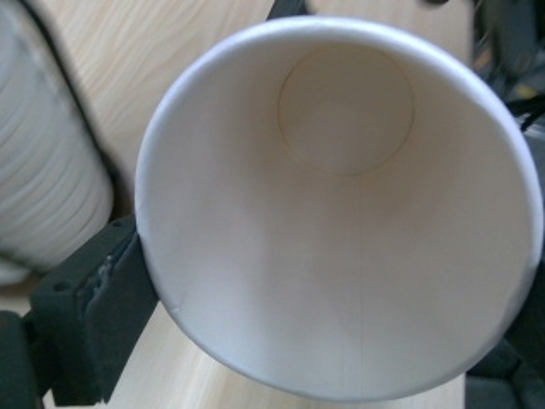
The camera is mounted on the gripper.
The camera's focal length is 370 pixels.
**Question:** Could you estimate how far the surface at (140, 60) is from the camera (cm)? Number only.
**Answer:** 28.8

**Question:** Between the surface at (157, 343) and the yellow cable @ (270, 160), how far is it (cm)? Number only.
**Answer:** No yellow cable in view

**Question:** At which pixel can you see any cup, and how far away, in cm?
**Answer:** (334, 212), 13.8 cm

**Question:** Does the camera see the surface at (101, 201) at a greater distance than the surface at (189, 19)?
**Answer:** Nope

